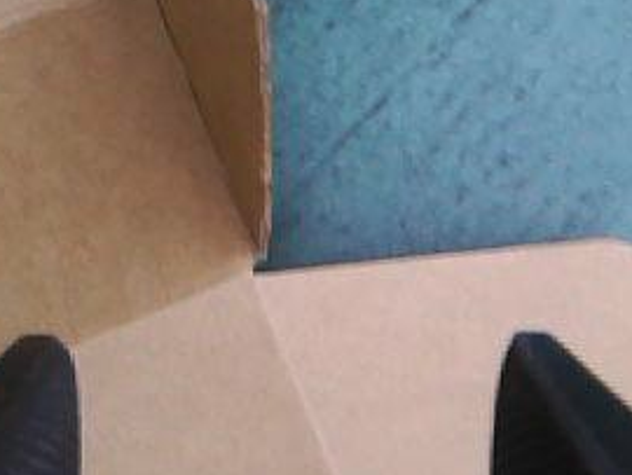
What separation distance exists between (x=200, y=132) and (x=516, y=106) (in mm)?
88

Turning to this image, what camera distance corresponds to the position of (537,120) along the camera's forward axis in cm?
32.4

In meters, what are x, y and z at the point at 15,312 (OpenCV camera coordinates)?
(-0.082, 0.020, 0.316)

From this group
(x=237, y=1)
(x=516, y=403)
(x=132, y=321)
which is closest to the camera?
(x=516, y=403)

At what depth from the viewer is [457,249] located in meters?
0.32

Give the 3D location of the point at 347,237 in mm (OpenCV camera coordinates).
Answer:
(9, 0, 323)

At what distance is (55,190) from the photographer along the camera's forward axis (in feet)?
1.04

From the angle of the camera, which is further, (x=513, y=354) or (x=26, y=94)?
(x=26, y=94)

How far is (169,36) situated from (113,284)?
71mm

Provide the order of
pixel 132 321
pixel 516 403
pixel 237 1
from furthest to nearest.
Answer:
pixel 132 321 > pixel 237 1 > pixel 516 403

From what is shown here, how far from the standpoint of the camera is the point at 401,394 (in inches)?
11.82

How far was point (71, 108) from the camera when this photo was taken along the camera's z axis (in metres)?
0.32

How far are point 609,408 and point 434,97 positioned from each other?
0.23 meters

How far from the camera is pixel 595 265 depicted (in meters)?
0.31

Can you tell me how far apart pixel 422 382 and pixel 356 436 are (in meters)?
0.02

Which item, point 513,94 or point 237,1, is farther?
point 513,94

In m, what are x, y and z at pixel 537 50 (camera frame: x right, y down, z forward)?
(0.062, -0.053, 0.324)

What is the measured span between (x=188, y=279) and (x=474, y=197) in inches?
3.23

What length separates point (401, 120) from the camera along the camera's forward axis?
1.061ft

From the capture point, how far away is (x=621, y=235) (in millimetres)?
324

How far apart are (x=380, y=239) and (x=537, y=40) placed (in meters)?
0.07

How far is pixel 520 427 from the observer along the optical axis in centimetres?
11.1
